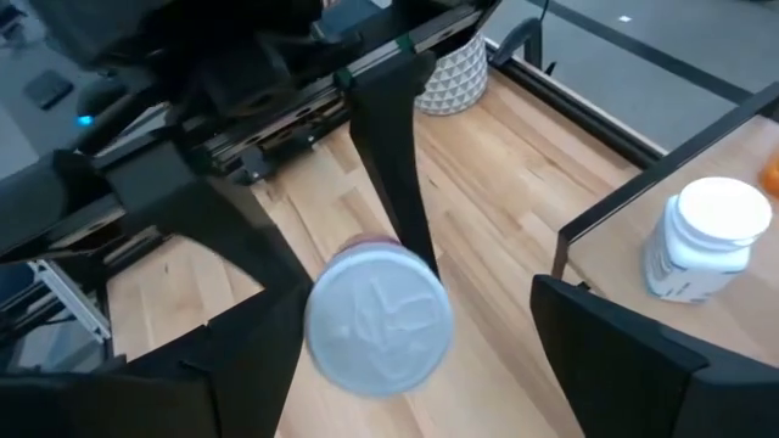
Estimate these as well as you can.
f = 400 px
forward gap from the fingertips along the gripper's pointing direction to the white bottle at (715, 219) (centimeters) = 10.0
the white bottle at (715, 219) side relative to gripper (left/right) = right
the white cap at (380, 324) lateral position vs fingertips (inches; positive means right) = -0.5
